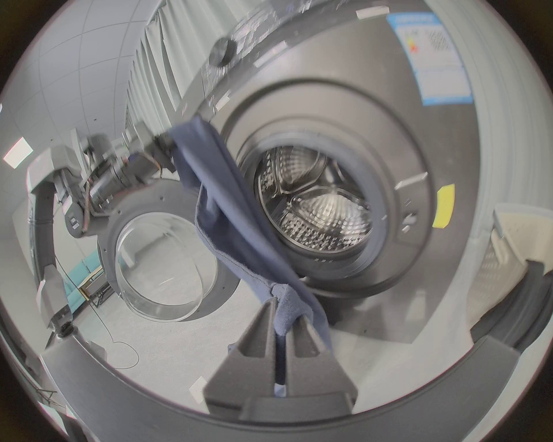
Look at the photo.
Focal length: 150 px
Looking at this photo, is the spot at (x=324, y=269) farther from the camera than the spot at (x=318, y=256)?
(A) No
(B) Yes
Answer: (A) No
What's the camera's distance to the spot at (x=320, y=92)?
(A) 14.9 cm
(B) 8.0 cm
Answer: (A) 14.9 cm
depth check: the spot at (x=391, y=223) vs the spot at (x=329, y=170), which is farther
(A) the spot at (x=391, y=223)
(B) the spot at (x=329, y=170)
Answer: (B) the spot at (x=329, y=170)
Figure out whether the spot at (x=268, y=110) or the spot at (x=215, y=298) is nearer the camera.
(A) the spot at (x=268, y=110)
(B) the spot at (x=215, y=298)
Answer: (A) the spot at (x=268, y=110)
